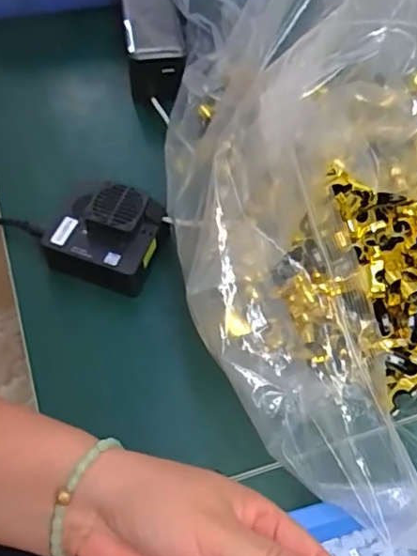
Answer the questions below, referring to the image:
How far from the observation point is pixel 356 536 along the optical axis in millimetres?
334

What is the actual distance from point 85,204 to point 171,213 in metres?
0.072

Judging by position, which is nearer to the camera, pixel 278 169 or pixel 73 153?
pixel 278 169

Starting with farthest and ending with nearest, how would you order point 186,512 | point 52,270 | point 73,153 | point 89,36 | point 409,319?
point 89,36
point 73,153
point 52,270
point 409,319
point 186,512

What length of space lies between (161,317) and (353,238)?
15.8 cm

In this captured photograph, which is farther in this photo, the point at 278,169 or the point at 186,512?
the point at 278,169

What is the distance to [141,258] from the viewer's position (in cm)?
41.7

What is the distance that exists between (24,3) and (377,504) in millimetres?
585

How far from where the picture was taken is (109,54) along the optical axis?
581 mm

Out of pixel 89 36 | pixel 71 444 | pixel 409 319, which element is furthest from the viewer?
pixel 89 36

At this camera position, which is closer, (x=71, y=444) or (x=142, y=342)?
(x=71, y=444)

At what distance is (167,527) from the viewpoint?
24.7 cm

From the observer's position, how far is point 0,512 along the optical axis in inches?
10.97

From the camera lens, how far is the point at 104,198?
42.6 centimetres

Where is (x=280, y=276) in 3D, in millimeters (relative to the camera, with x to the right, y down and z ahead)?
(52, -1, 409)

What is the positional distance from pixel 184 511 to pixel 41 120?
43.0cm

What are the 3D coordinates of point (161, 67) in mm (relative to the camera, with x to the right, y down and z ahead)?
(-43, -192, 519)

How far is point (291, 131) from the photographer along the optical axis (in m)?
0.395

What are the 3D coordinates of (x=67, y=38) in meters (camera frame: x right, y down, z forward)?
(-0.148, -0.251, 0.599)

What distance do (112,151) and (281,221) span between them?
0.194m

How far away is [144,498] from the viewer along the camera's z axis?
0.838 ft

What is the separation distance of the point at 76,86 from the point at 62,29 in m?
0.084

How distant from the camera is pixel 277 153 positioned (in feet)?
1.332
